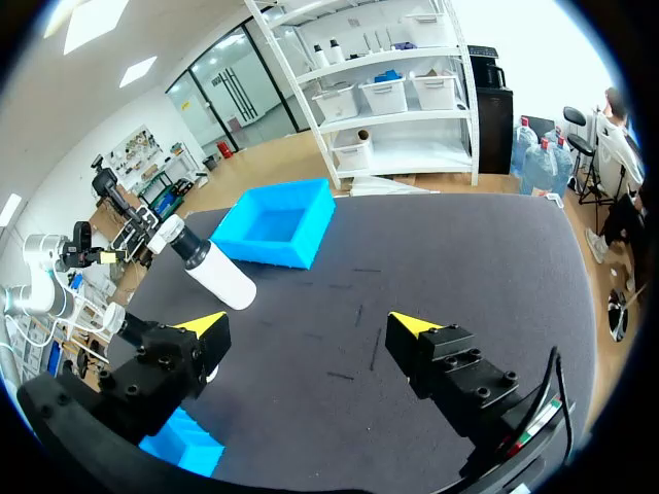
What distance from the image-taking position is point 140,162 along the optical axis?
3.091 metres

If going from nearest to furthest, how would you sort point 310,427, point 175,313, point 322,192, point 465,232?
point 310,427 → point 465,232 → point 322,192 → point 175,313

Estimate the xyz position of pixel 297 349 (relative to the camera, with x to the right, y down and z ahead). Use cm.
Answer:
(-2.9, 15.5, 28.3)

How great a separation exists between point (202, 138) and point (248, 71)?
213.1cm

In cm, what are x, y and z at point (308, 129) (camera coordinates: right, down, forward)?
(-15.9, -193.5, 341.8)

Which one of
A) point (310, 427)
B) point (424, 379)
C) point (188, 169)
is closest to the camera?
point (424, 379)

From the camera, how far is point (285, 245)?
0.334m

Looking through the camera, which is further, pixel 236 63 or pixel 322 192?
pixel 236 63

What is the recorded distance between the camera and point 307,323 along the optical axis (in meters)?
0.307

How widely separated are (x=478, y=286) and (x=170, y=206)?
449.2 centimetres

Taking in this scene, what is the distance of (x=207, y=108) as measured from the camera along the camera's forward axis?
3.520 metres

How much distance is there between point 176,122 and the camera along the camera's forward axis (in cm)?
369.4

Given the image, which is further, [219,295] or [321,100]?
[321,100]

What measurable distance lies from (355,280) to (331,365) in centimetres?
13.4

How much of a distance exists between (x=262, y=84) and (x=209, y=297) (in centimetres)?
382.5

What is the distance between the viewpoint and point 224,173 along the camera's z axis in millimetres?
3599

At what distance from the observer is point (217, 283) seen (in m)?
0.308

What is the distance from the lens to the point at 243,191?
268.5cm

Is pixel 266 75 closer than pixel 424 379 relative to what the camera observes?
No

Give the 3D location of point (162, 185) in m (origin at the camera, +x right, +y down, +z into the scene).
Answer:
(-3.138, -1.118, 3.486)

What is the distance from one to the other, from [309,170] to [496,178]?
1874 mm

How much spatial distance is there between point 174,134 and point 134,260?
298.9 cm

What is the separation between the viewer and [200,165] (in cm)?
440.7
